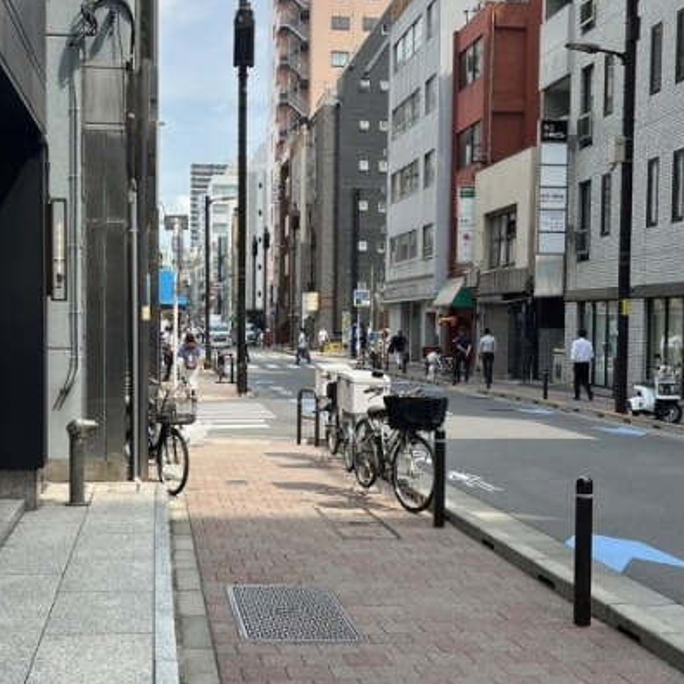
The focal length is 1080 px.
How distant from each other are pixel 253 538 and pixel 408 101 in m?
51.8

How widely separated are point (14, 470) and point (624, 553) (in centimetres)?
552

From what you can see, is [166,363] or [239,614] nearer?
[239,614]

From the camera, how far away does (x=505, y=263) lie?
42.3 meters

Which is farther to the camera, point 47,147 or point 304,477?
point 304,477

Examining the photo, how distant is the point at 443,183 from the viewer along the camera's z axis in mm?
52405

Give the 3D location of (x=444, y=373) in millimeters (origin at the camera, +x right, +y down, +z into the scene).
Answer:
(4037, 1266, 42794)

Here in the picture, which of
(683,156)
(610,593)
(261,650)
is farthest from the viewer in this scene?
(683,156)

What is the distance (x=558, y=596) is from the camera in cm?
788

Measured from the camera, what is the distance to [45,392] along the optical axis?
1016 centimetres

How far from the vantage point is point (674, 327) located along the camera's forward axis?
29.3m

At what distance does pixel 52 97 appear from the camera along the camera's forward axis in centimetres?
1145

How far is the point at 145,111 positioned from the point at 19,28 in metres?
4.32

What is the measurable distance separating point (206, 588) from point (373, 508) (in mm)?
3846

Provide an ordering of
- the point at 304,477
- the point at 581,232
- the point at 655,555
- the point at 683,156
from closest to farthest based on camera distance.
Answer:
the point at 655,555 < the point at 304,477 < the point at 683,156 < the point at 581,232

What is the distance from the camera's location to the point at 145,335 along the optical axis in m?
12.6

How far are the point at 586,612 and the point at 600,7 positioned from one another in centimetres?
3032

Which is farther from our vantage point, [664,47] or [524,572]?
[664,47]

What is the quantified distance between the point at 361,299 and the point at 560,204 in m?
30.3

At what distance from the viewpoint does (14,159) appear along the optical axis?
992 cm

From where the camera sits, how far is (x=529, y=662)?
6278mm

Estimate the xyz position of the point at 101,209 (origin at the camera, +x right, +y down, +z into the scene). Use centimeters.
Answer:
(-263, -144, 1174)

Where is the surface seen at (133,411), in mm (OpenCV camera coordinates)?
(-2282, 767, 11764)
